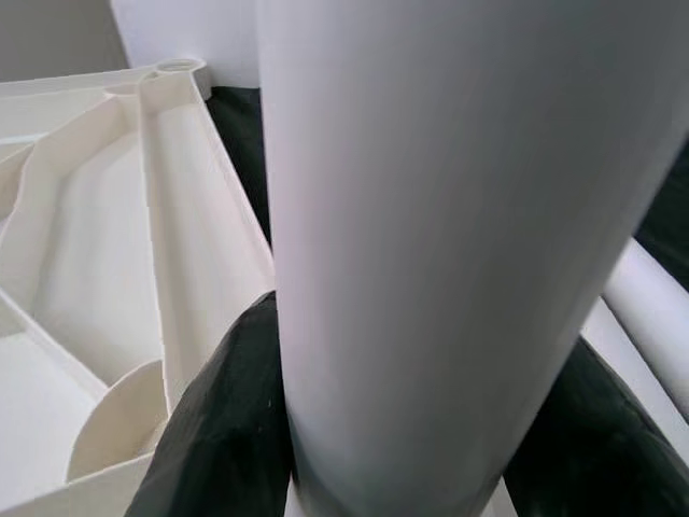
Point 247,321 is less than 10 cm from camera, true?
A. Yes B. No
A
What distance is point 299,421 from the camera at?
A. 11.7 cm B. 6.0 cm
B
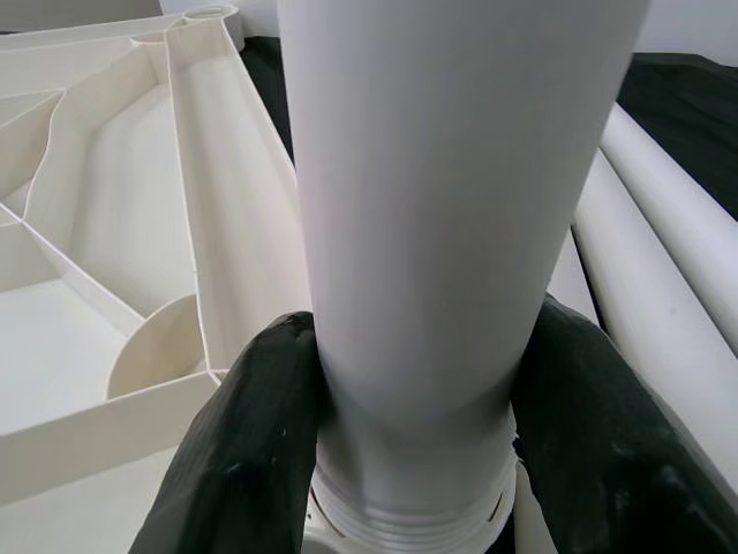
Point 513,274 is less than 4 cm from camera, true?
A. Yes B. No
B
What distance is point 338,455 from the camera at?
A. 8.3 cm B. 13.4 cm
A
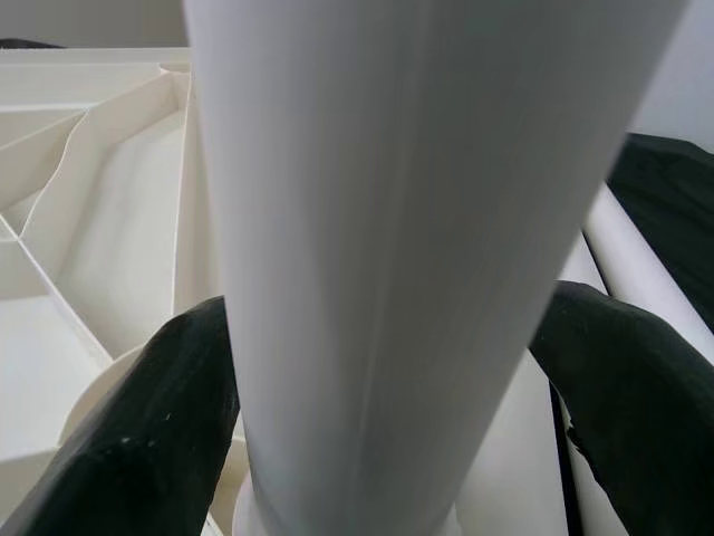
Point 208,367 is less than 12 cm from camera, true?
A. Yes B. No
A
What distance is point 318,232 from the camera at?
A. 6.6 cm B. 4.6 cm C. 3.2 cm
B
